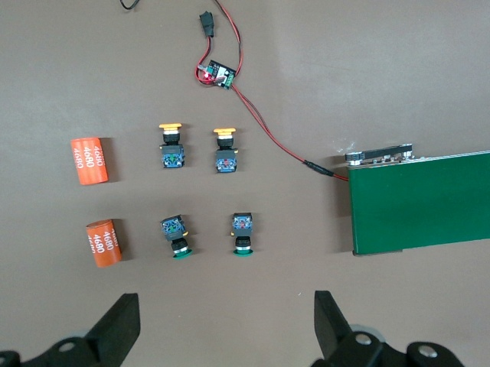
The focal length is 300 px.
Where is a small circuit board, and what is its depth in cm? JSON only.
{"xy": [217, 70], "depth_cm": 51.7}
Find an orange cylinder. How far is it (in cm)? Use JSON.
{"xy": [86, 148], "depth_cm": 51.0}
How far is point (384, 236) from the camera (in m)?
0.500
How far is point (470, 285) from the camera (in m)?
0.591
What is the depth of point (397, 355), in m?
0.103
